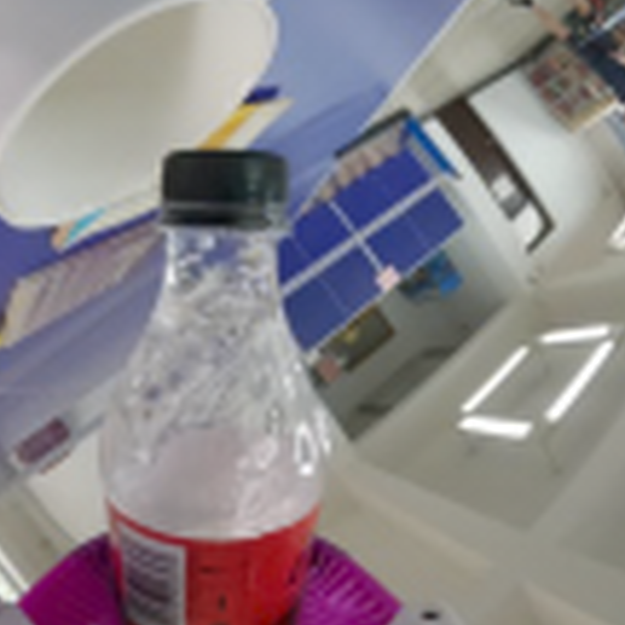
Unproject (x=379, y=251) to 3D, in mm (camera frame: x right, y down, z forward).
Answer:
(886, -789, 6561)

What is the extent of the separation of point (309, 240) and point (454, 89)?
3.161 metres

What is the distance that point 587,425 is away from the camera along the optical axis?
436.0cm

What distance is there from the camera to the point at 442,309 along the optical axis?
9.328m

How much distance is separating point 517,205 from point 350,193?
308.6 cm

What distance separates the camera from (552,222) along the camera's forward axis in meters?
7.759

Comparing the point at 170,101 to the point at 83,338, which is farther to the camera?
the point at 83,338

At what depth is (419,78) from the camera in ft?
15.615

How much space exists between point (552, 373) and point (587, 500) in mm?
3226

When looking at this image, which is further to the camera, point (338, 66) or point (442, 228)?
point (442, 228)

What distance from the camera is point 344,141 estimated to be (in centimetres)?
86.6

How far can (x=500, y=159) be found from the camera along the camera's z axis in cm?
766.4

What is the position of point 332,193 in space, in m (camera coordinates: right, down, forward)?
(0.300, -1.542, 6.509)

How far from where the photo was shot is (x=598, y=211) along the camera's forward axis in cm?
809.0

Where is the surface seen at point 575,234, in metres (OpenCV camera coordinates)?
(4.675, -1.366, 7.881)

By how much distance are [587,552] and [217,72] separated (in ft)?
11.114

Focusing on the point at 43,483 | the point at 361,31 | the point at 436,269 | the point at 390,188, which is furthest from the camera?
the point at 436,269

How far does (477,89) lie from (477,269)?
3.024 meters

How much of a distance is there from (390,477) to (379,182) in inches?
151.55

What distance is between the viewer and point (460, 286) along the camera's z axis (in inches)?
338.45

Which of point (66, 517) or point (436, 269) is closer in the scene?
point (66, 517)

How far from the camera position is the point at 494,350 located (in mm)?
6988

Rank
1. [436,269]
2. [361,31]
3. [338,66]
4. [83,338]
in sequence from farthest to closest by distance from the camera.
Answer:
[436,269]
[83,338]
[338,66]
[361,31]
